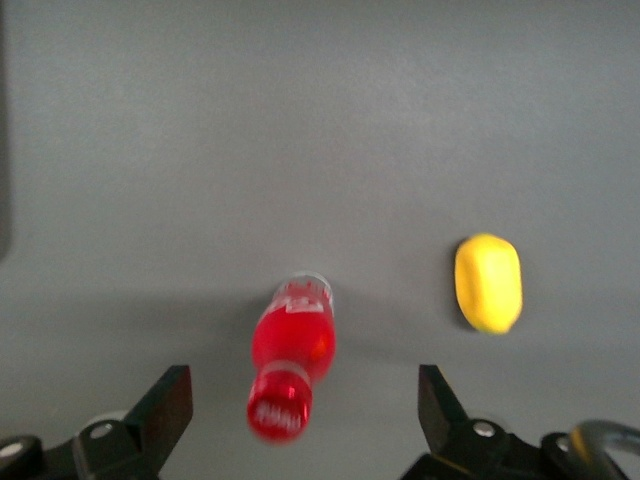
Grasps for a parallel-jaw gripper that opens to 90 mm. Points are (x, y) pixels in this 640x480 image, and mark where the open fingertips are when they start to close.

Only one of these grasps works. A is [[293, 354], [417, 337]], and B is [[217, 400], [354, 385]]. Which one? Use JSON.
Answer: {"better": "B", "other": "finger_hits_object"}

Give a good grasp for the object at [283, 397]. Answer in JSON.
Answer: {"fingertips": [[229, 370], [338, 374]]}

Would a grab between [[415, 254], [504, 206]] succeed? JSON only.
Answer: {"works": false, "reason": "slips"}

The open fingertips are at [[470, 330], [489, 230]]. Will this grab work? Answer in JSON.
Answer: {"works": true}

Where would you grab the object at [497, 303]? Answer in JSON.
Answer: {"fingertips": [[447, 315], [518, 247]]}

